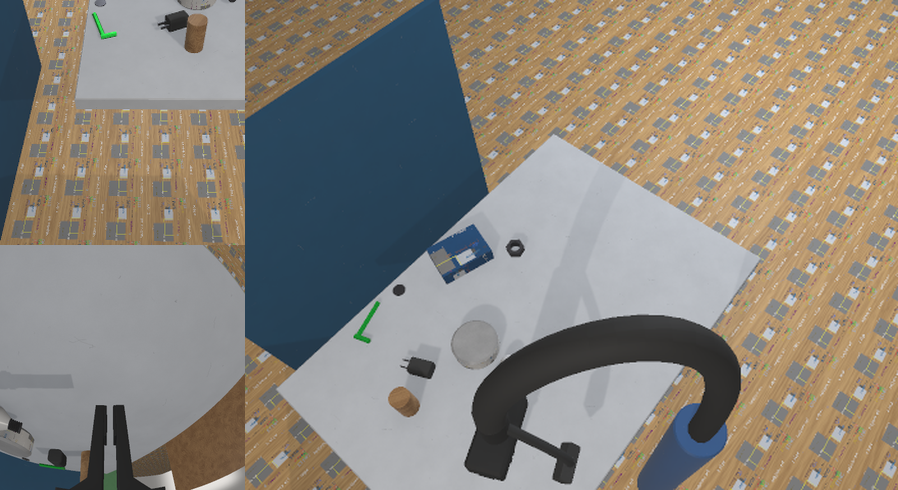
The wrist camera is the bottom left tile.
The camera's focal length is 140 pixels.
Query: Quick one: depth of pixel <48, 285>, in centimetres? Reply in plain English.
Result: Looking through the camera, pixel <48, 285> is about 7 centimetres away.
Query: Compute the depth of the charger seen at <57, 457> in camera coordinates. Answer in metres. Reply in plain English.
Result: Relative to the camera, the charger seen at <57, 457> sits at a depth of 0.21 metres.
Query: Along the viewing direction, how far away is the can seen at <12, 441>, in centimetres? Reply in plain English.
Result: In camera coordinates, the can seen at <12, 441> has a depth of 14 centimetres.
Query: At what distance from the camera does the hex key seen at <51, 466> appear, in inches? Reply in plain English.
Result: The distance between the lens and the hex key seen at <51, 466> is 12 inches.
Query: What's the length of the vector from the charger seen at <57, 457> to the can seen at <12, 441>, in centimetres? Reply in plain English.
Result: A straight line from the charger seen at <57, 457> to the can seen at <12, 441> would be 10 centimetres long.
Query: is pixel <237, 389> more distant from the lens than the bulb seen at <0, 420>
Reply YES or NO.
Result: YES
